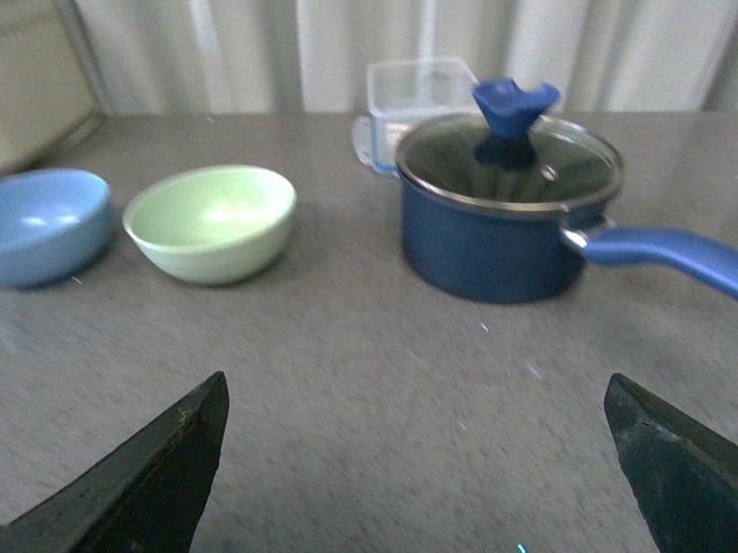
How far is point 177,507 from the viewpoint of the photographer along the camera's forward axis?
7.9 cm

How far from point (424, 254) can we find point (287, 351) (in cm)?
13.9

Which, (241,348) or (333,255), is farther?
(333,255)

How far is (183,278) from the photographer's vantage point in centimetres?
41.3

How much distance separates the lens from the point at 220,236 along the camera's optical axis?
1.536 feet

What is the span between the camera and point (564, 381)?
31.2 centimetres

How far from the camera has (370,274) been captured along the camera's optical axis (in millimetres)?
430

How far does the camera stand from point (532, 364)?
32.5 cm

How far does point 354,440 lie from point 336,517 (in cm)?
4.9

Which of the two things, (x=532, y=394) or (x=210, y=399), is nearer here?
(x=210, y=399)

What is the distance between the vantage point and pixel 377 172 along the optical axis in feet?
1.970

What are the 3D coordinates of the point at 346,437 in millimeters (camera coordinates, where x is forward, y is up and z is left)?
(296, -100, 15)

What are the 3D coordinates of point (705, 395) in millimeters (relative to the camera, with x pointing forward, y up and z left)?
(293, -73, -217)

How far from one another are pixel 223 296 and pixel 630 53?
0.616 metres

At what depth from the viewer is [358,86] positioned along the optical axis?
66.9 centimetres

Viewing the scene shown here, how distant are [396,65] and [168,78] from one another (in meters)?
0.339

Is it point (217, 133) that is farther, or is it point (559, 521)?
point (217, 133)

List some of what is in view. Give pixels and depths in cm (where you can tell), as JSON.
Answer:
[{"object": "blue bowl", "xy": [49, 226]}, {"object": "dark navy pot", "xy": [506, 206]}, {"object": "green bowl", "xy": [211, 221], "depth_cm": 46.9}]
